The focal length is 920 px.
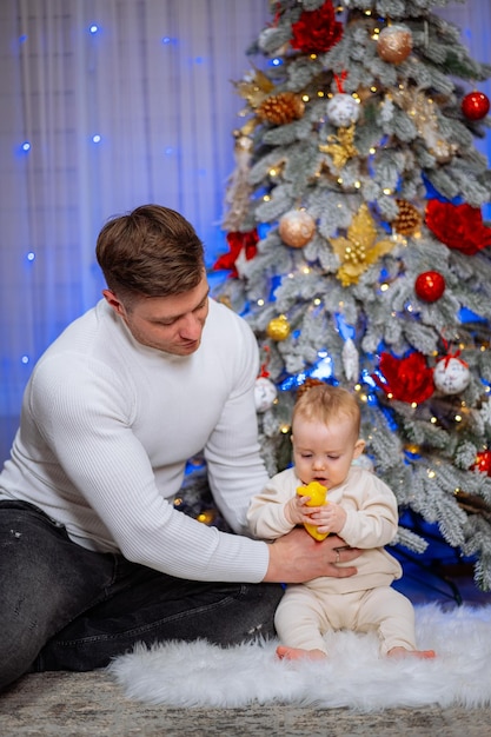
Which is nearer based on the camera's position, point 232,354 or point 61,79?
point 232,354

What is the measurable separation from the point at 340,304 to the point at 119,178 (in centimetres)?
145

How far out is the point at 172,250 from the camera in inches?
75.0

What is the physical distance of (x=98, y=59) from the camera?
12.8 ft

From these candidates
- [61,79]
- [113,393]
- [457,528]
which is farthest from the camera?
[61,79]

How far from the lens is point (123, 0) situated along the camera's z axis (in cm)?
387

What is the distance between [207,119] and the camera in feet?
12.6

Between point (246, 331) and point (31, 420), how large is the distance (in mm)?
597

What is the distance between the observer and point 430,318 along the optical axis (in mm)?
2893

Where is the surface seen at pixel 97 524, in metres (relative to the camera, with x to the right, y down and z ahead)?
(-0.36, 0.38, 2.23)

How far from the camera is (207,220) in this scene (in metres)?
3.87

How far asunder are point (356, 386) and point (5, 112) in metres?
2.08

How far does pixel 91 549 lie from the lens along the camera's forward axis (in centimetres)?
227

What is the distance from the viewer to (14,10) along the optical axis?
3.91 metres

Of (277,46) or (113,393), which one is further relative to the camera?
(277,46)

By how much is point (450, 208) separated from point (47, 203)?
6.09 ft

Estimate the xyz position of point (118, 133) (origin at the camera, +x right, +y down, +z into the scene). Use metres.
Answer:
(-0.54, -1.00, 3.91)

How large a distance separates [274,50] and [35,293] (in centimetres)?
158

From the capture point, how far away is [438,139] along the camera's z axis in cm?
291

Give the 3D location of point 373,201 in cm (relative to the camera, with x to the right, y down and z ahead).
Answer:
(42, -54, 298)

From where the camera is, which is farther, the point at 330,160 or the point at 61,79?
the point at 61,79

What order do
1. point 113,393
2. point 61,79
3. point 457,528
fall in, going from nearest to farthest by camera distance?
point 113,393 → point 457,528 → point 61,79

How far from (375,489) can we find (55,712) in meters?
0.89
